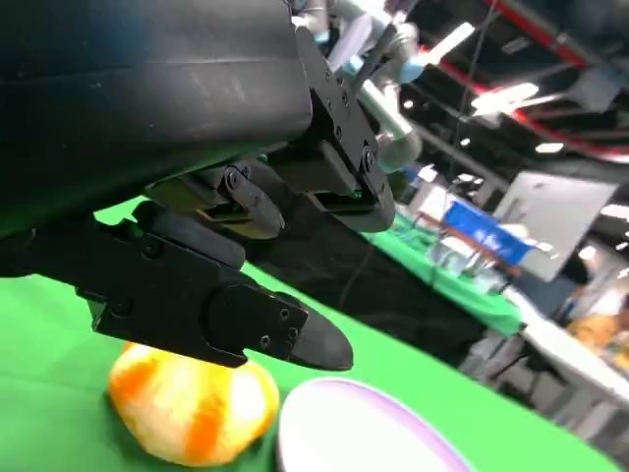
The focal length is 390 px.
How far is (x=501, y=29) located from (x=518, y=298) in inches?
168.55

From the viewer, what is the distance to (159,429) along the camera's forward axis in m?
0.198

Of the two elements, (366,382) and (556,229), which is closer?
(366,382)

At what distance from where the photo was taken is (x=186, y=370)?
215 millimetres

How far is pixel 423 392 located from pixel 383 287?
480mm

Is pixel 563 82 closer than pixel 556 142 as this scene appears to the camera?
Yes

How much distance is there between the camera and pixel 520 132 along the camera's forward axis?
5799mm

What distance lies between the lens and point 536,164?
5868mm

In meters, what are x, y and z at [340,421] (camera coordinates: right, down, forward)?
(0.017, 0.151, 0.315)

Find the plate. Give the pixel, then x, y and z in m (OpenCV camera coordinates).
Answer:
[363,433], at (0.036, 0.163, 0.319)

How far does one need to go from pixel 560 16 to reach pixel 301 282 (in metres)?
4.140

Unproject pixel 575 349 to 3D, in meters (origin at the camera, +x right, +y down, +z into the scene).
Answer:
(0.889, 0.392, 1.333)

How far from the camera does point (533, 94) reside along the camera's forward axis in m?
5.077

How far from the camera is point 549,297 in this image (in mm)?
1615

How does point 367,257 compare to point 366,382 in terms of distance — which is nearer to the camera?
point 366,382

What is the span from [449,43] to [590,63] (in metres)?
1.762

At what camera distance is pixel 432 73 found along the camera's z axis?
225.81 inches

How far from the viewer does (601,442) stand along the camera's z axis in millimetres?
2035
